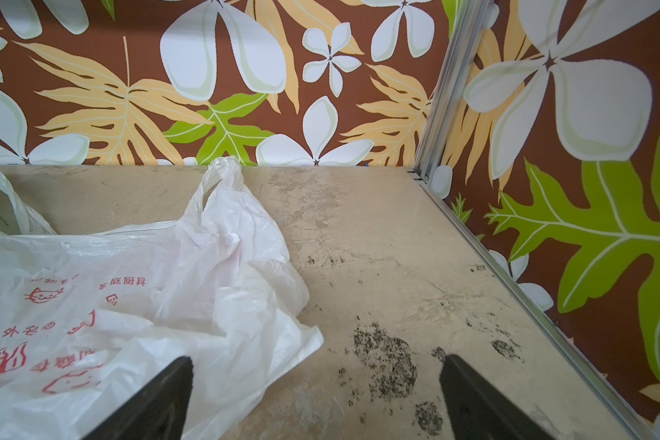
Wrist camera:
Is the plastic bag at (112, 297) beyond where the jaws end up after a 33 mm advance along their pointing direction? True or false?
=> True
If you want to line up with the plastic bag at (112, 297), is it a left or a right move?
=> Left
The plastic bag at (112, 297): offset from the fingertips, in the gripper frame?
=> 149 mm left / 38 mm down / 79 mm forward
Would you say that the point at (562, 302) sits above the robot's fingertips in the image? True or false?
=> True
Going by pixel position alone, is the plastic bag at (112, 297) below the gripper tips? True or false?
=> False
